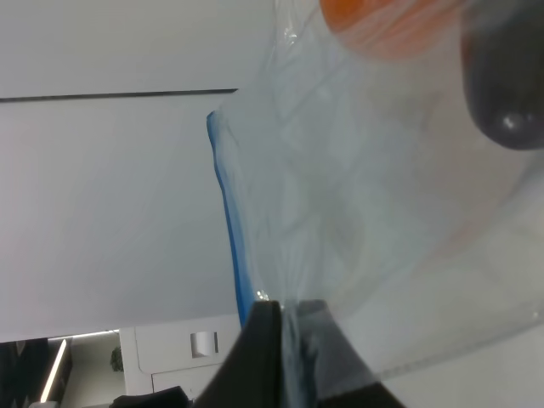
Out of the surface at (164, 153) and the surface at (179, 360), the one further from the camera is the surface at (179, 360).
Seen from the camera, the surface at (137, 253) lies at a depth of 94.4 cm.
The distance separating the surface at (84, 243) and the surface at (161, 204) is roughly 15.5 cm.
Measured point to point, the surface at (179, 360) and the surface at (219, 32) are 105.5 cm apart.
